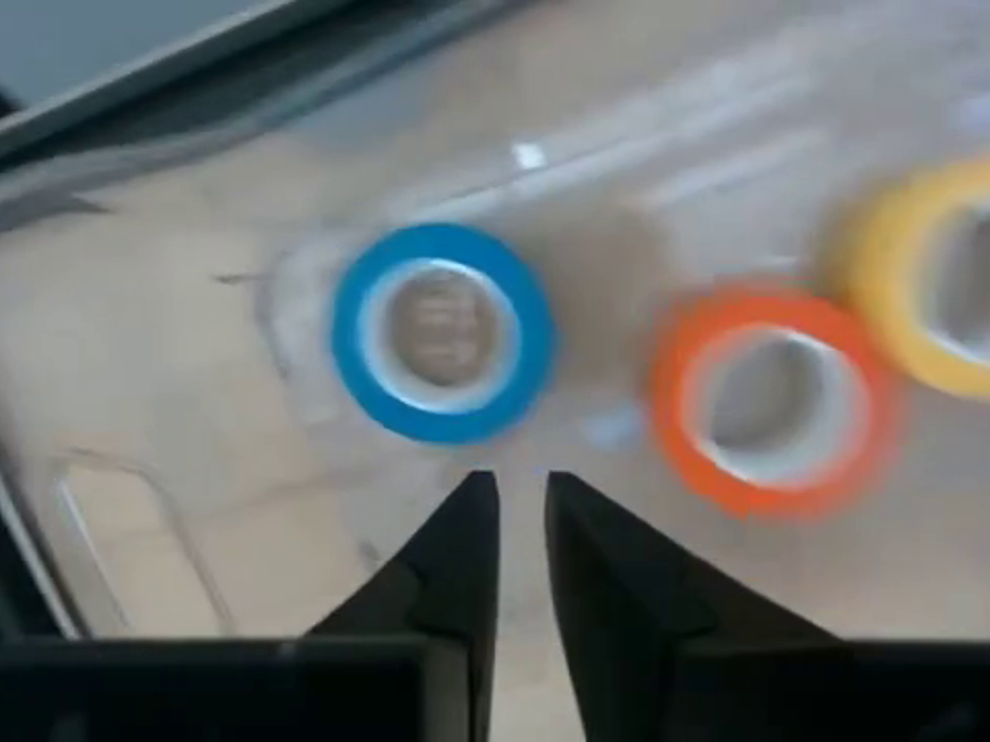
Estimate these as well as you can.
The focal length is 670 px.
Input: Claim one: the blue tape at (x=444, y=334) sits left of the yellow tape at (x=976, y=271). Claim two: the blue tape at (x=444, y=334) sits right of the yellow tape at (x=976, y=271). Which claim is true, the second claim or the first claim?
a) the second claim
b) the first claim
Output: b
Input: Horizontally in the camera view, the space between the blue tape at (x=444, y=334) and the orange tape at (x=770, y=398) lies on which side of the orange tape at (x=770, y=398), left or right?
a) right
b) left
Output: b
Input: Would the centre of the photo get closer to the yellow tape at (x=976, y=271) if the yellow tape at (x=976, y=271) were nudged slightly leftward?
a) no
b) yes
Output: b
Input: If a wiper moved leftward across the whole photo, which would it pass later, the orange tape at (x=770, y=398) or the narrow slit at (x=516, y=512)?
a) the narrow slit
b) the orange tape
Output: a
